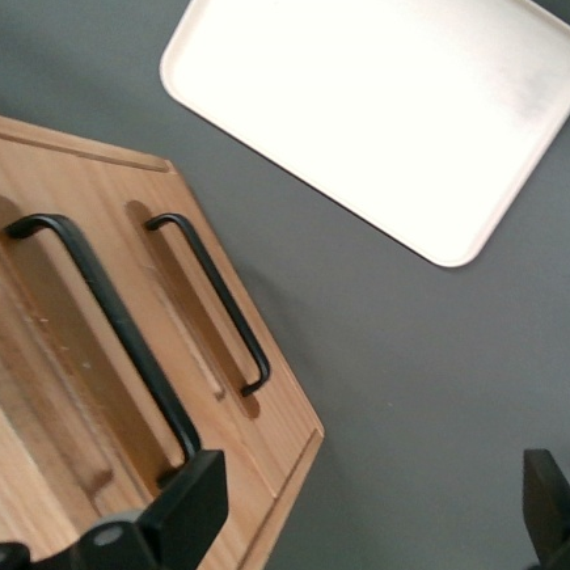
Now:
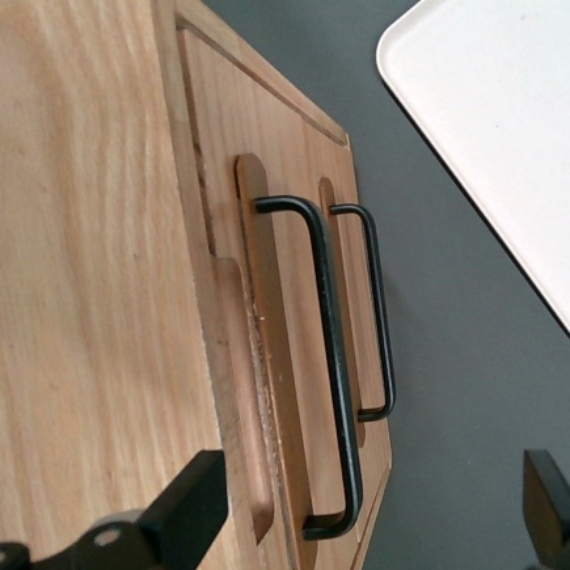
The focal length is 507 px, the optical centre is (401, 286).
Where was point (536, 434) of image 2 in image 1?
[436, 356]
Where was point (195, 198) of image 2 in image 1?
out of view
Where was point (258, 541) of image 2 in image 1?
[90, 493]
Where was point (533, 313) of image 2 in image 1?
[389, 252]
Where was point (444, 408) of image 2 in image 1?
[349, 364]
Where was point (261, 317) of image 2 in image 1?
[43, 320]
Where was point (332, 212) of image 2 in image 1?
[150, 228]
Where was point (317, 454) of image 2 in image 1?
hidden
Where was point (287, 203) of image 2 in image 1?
[34, 221]
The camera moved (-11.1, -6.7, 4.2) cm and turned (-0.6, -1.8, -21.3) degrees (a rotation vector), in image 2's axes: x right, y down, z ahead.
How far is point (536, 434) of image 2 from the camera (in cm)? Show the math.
In image 1: (436, 356)
Lens distortion: small
Without the rotation = (436, 356) rotated by (0.6, 1.8, 21.3) degrees = (425, 362)
Disparity in x = 425 − 536 = -111 px
Pixels from centre = 425 − 401 = 24 px
Depth = (focal length × move right − pixels from centre × move ahead) / disparity = (507 × (-11.1) − 24 × 4.2) / (-111) = (-5627.7 − 100.8) / (-111) = -5728.5 / (-111) = 51.6 cm
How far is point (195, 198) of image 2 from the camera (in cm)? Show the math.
In image 1: out of view, so can't triangulate
Depth ≈ 18.9 cm
